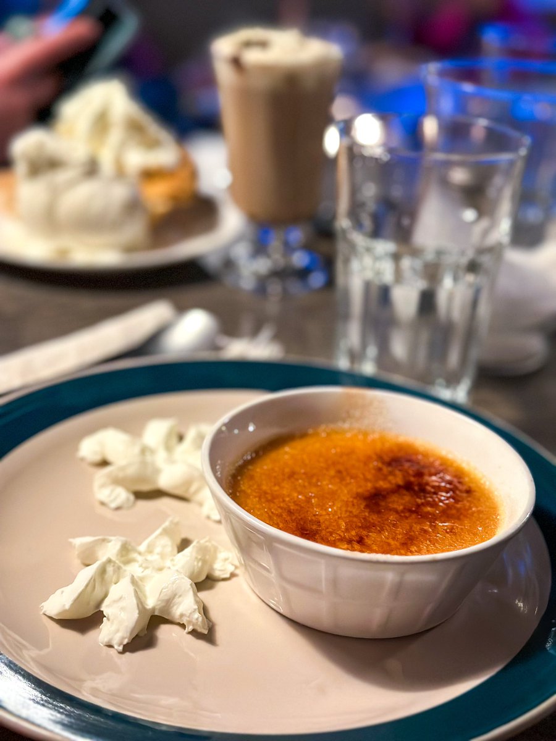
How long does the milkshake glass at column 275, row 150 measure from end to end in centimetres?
14 cm or so.
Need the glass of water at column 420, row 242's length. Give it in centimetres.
Best guess, 11 cm.
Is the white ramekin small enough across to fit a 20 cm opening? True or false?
true
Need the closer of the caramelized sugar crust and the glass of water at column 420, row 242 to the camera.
The caramelized sugar crust is in front.
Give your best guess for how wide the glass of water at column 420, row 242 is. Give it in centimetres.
7 cm wide.
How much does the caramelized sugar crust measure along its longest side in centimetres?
Probably 9 cm.
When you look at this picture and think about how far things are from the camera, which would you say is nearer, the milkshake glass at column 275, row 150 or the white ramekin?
Closer: the white ramekin
